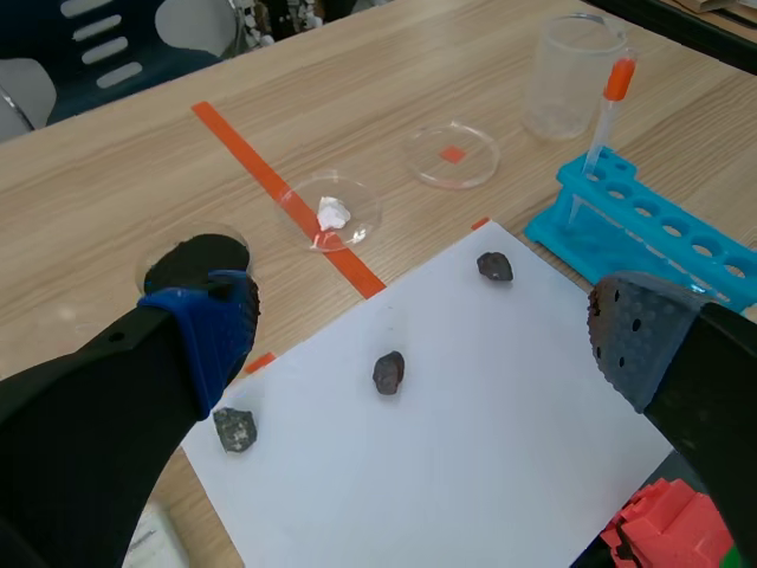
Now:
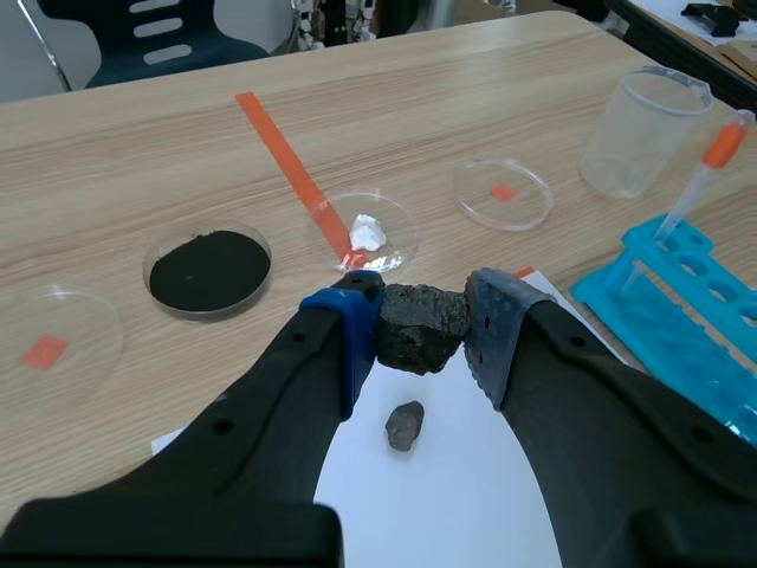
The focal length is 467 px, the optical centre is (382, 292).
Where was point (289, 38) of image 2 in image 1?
[235, 37]
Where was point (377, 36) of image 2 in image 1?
[323, 20]
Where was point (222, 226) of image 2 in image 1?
[201, 230]
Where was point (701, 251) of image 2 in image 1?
[626, 176]
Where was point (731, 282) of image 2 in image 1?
[654, 198]
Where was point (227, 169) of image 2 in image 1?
[196, 177]
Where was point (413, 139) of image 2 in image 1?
[363, 118]
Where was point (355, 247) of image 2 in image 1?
[323, 228]
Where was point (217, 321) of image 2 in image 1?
hidden
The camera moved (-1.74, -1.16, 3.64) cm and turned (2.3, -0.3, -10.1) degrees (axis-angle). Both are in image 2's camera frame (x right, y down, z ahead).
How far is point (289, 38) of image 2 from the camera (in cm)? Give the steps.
Same point in image 1: (235, 37)
Lens distortion: small
Without the rotation = (235, 37) rotated by (-2.3, 0.3, 10.1) degrees = (285, 40)
Disparity in x = 285 - 289 = -4 px, too small to triangulate
Depth ~ 189.7 cm
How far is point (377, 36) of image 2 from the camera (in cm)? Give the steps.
Same point in image 1: (323, 20)
Lens distortion: small
Without the rotation = (323, 20) rotated by (-2.3, 0.3, 10.1) degrees = (373, 39)
Disparity in x = 373 - 377 = -4 px, too small to triangulate
Depth ~ 202.7 cm
